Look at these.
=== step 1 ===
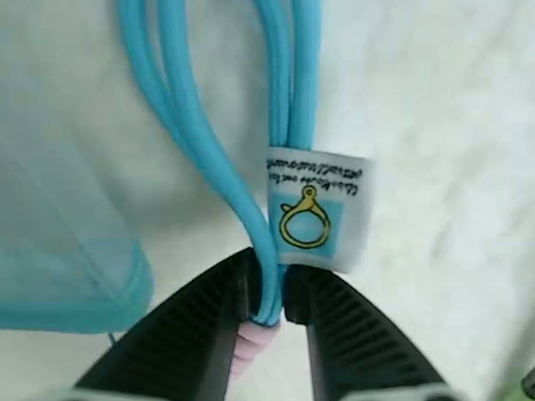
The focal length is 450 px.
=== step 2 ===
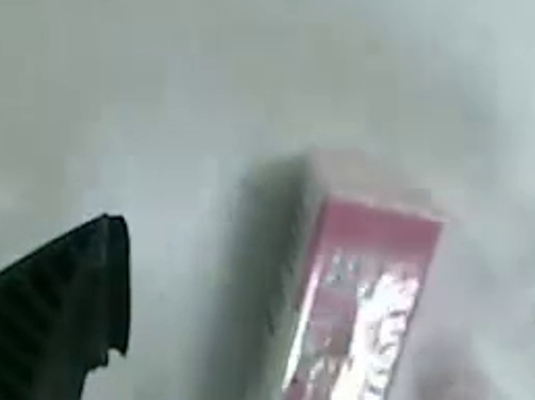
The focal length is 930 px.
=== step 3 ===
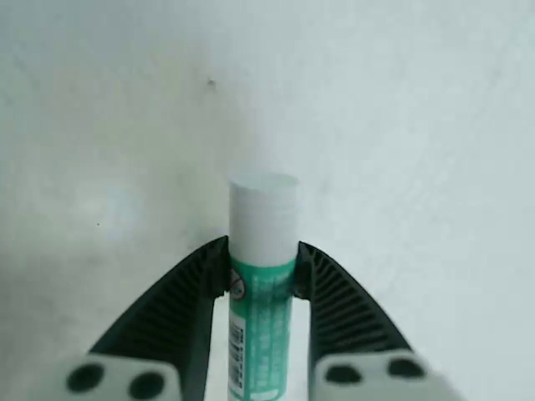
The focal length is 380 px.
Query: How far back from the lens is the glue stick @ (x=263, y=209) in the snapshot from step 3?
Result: ~4.5 inches
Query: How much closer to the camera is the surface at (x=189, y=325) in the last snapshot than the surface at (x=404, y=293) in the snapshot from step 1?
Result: 2.6 inches
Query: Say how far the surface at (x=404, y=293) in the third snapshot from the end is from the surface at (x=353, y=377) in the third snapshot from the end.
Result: ~3.1 inches
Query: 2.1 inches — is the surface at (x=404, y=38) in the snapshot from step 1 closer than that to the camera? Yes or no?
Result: no
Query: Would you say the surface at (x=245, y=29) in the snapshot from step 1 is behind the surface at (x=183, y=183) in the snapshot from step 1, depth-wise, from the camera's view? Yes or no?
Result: no
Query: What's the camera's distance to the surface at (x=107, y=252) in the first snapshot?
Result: ~6.2 inches
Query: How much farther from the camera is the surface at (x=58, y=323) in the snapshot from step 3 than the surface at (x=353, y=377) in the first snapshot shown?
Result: 3.0 inches
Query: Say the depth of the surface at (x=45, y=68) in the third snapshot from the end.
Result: ~4.6 inches
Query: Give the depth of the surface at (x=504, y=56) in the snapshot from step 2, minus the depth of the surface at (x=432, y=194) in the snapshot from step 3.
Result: -1.2 inches
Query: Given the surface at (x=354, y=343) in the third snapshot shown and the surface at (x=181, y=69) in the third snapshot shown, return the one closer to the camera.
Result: the surface at (x=354, y=343) in the third snapshot shown
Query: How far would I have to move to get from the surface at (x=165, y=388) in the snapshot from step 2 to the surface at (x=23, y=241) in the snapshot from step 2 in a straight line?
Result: ~1.3 inches
